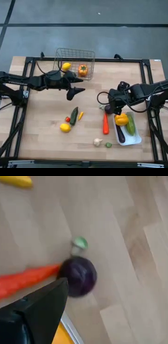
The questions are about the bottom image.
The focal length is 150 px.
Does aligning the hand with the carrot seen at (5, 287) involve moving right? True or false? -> false
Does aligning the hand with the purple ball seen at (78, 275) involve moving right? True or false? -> false
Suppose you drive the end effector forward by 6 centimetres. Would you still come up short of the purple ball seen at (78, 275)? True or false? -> true
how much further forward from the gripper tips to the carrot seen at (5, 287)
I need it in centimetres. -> 10.2
